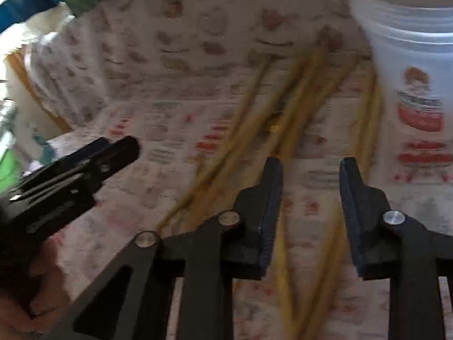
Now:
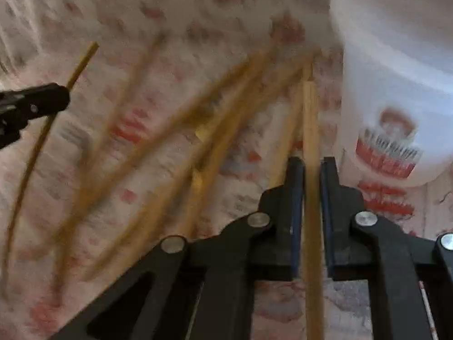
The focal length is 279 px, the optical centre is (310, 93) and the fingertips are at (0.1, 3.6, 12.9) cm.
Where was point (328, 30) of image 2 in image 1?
[359, 30]
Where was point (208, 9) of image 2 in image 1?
[262, 37]
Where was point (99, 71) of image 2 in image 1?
[175, 105]
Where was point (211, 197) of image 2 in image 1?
[289, 175]
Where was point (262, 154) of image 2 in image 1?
[326, 137]
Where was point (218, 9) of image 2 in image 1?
[270, 36]
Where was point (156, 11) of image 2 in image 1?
[217, 47]
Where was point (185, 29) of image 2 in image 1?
[245, 57]
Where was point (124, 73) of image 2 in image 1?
[198, 102]
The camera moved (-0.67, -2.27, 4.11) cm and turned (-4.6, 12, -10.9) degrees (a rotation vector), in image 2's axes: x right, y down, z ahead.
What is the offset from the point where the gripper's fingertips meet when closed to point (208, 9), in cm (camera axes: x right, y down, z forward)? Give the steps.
In image 1: (262, 37)
Lens distortion: too large to triangulate
Depth by eye ≈ 20.3 cm
Right of the camera ≈ -8.1 cm
Down from the camera ≈ -6.6 cm
From the fingertips = (right, down, depth) - fingertips = (-8.1, -6.6, 20.3) - (0.1, 3.6, 12.9) = (-8.2, -10.2, 7.4) cm
Between the fingers? no
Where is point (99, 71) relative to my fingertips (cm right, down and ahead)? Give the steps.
In image 1: (175, 105)
Lens distortion: too large to triangulate
Depth by eye ≈ 21.2 cm
Right of the camera ≈ -20.3 cm
Down from the camera ≈ -2.2 cm
From the fingertips = (right, down, depth) - fingertips = (-20.3, -2.2, 21.2) - (0.1, 3.6, 12.9) = (-20.4, -5.8, 8.3) cm
Between the fingers? no
